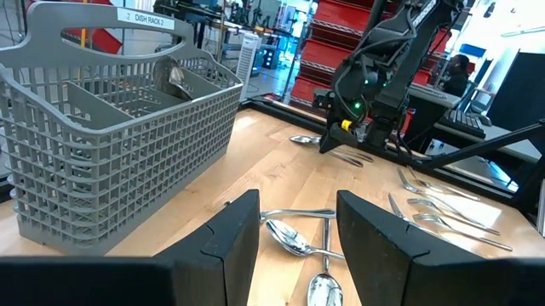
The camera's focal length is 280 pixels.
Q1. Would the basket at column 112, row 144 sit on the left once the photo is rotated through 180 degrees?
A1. no

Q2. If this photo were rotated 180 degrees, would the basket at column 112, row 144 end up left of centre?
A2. no

